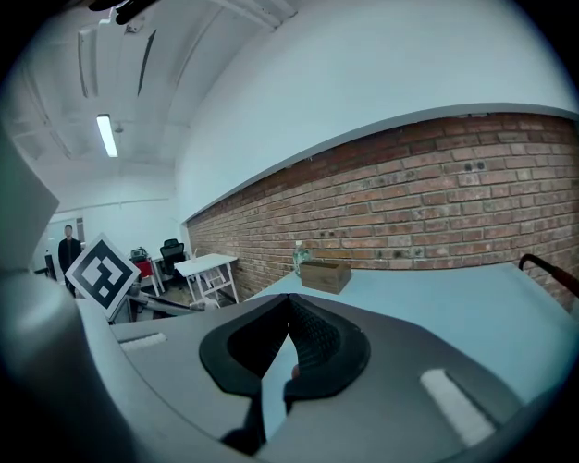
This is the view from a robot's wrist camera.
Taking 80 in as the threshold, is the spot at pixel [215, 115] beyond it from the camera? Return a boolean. False
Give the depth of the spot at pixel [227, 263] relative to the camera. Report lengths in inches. Looks like 56.5 in.
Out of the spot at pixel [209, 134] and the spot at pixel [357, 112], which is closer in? The spot at pixel [357, 112] sits closer.
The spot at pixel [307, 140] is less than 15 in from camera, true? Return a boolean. False
